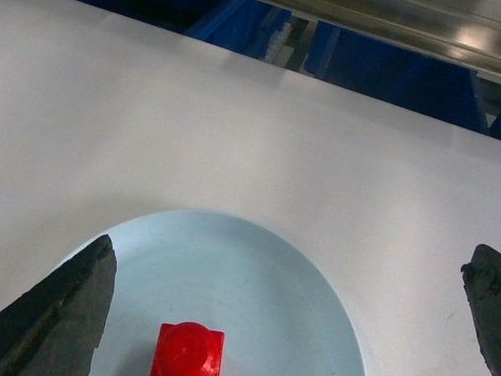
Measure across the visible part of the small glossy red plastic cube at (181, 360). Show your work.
Real size ≈ 3.1 cm
Endpoints: (154, 357), (220, 366)
Size in pixels = √((220 - 154)² + (366 - 357)²) = 67 px
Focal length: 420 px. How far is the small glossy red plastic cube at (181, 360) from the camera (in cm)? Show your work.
Depth = focal length · real size / size in pixels = 420 · 3.1 / 67 = 19.4 cm
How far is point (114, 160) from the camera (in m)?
0.310
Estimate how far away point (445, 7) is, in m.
0.298
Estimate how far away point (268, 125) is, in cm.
35.6
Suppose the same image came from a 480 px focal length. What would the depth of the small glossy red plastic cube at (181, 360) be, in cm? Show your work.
Depth = focal length · real size / size in pixels = 480 · 3.1 / 67 = 22.2 cm
